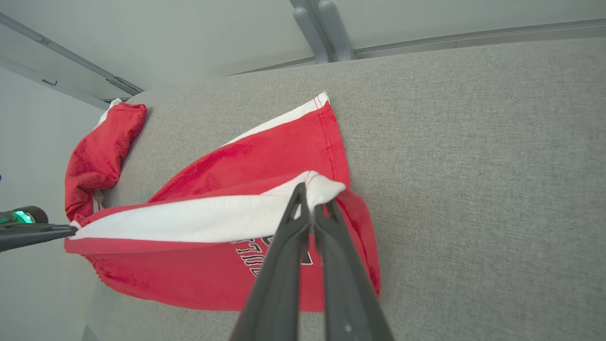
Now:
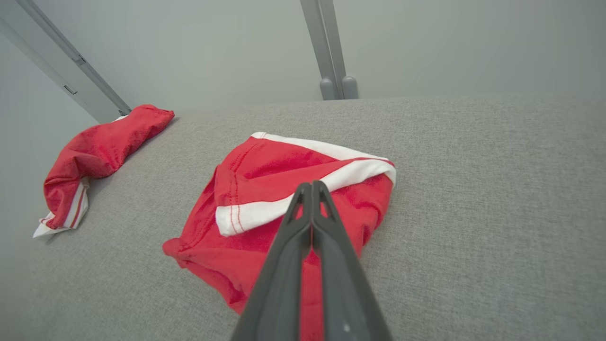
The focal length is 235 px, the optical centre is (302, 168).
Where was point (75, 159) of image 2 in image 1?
[79, 187]
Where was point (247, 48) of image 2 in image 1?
out of view
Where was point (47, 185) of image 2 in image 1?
[69, 214]
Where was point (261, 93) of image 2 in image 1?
[233, 36]
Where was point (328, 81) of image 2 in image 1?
[303, 10]
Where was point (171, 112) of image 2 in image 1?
[142, 107]
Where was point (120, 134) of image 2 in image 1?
[106, 145]
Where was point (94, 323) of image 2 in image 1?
[143, 319]
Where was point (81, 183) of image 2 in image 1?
[95, 200]
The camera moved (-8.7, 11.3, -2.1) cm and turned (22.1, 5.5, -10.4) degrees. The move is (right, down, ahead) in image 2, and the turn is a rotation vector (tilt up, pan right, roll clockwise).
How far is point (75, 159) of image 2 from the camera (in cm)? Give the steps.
Match in image 1: (79, 187)
Lens distortion: too large to triangulate
Estimated depth ≈ 35.2 cm
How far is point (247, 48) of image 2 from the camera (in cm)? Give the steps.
Match in image 1: out of view, so can't triangulate
Estimated depth ≈ 69.0 cm
